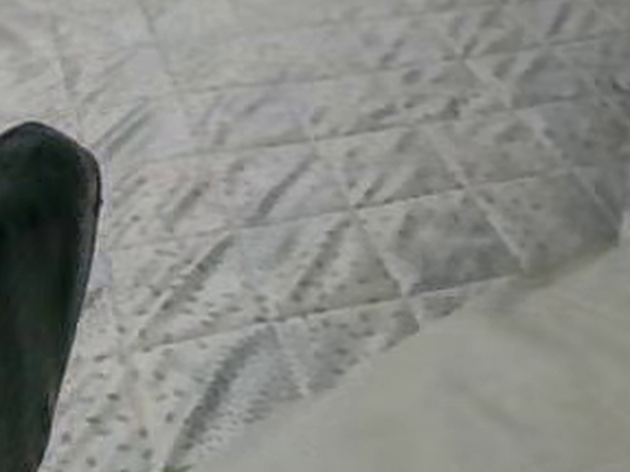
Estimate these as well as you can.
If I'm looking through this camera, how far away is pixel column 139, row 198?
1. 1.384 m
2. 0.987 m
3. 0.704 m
3. 0.704 m
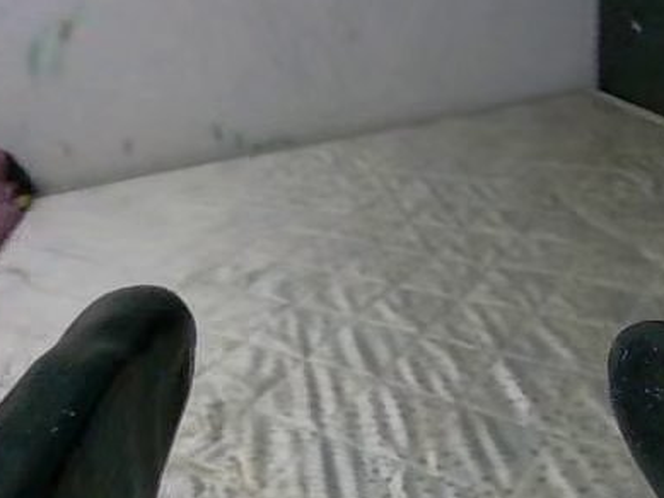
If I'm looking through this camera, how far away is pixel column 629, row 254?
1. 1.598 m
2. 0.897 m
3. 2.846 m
2. 0.897 m
